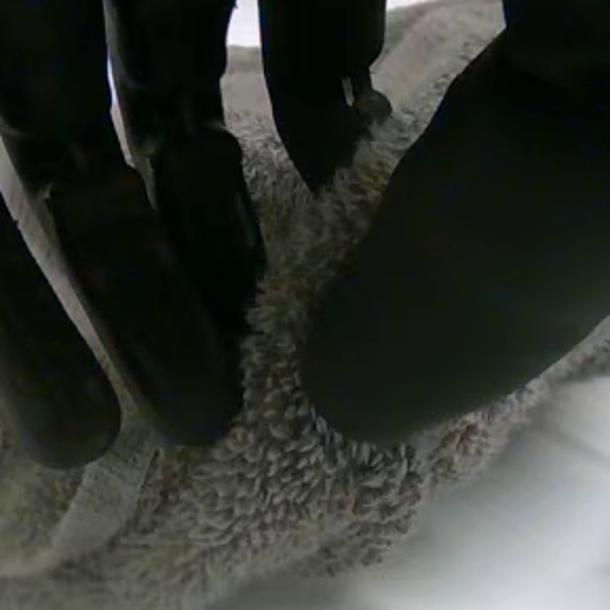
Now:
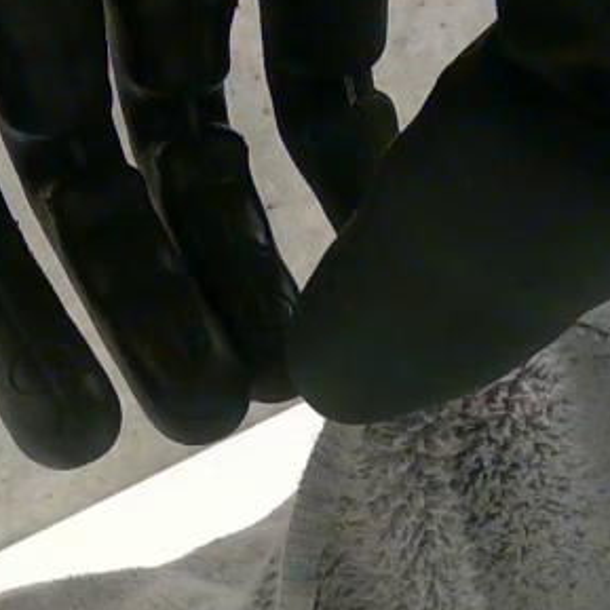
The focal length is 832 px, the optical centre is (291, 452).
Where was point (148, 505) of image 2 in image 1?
out of view
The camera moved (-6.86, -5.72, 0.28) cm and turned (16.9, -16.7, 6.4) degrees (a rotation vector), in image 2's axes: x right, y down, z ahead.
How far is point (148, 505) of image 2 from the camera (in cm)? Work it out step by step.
In image 1: out of view, so can't triangulate
Depth ≈ 63.5 cm
